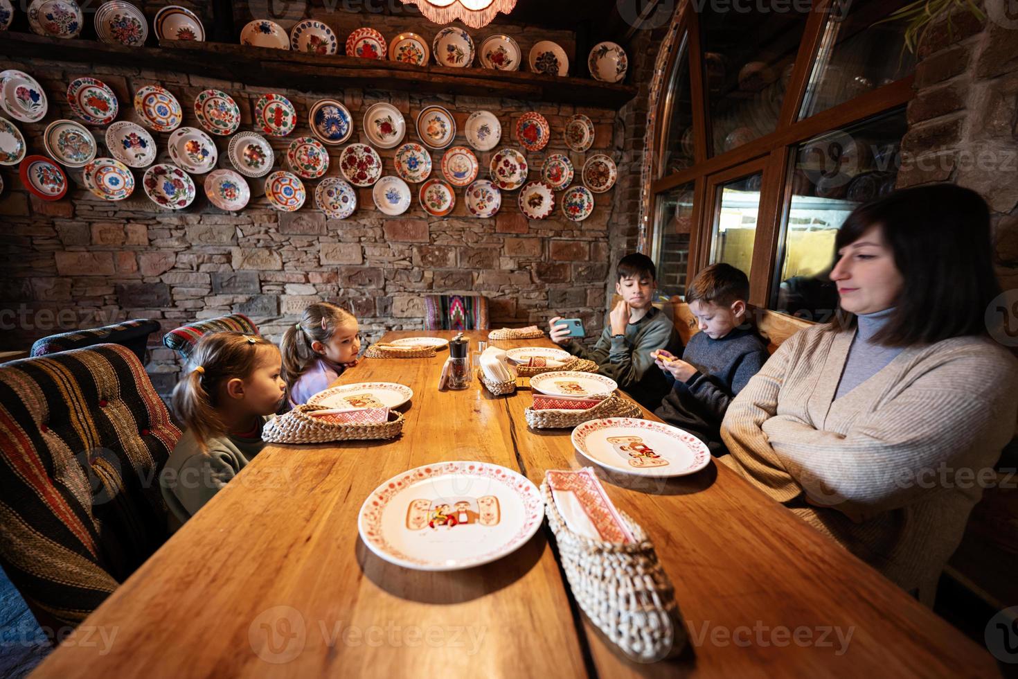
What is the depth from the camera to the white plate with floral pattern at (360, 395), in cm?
122.7
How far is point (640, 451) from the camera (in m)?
0.876
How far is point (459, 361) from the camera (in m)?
1.349
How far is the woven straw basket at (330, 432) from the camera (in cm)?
93.0
